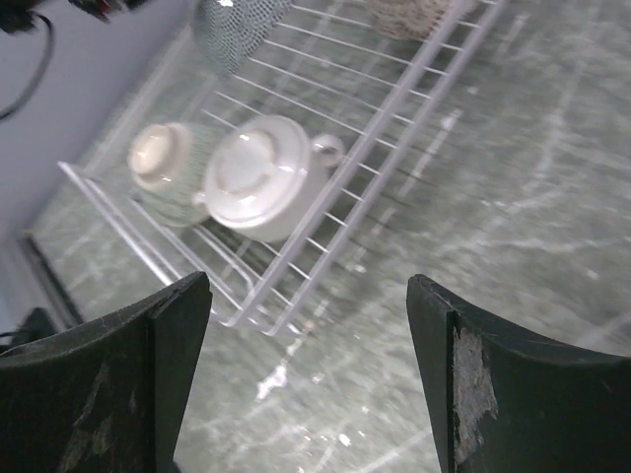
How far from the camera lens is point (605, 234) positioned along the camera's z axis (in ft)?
0.923

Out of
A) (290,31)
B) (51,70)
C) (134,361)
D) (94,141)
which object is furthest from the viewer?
(94,141)

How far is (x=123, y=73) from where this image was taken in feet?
2.095

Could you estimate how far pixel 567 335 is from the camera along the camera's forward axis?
0.271 m

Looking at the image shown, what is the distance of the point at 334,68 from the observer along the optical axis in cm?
44.9

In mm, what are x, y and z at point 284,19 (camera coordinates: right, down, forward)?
(-52, -289, 518)

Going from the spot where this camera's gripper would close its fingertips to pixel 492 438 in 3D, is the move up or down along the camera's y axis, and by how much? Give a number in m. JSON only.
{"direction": "down", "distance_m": 0.022}

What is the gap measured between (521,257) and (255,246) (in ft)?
0.824

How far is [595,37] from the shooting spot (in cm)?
33.2

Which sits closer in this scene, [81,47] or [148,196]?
[148,196]

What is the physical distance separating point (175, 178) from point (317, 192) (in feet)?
0.465

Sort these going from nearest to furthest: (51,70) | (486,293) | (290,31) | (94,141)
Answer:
(486,293)
(290,31)
(51,70)
(94,141)

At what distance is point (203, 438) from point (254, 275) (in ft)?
0.528

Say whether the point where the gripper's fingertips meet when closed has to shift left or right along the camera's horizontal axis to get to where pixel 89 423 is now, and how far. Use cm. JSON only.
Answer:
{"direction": "left", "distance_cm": 4.1}

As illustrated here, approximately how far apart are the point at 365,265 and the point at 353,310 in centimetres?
4.2

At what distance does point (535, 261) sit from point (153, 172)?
338mm

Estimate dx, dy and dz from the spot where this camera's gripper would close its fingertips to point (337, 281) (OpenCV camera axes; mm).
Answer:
(17, 27, 210)

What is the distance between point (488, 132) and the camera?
0.345 metres

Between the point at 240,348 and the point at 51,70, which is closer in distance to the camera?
the point at 240,348

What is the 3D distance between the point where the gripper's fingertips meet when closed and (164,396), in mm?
66

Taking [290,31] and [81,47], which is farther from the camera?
[81,47]

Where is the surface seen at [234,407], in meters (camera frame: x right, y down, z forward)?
(-0.083, 0.163, 0.362)

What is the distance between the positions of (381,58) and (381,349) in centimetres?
30.7

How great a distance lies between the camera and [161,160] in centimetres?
35.8

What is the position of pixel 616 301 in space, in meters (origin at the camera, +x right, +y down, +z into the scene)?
(0.204, 0.047, 0.266)

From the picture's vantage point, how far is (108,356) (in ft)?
0.259

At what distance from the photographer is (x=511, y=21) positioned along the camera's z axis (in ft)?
1.219
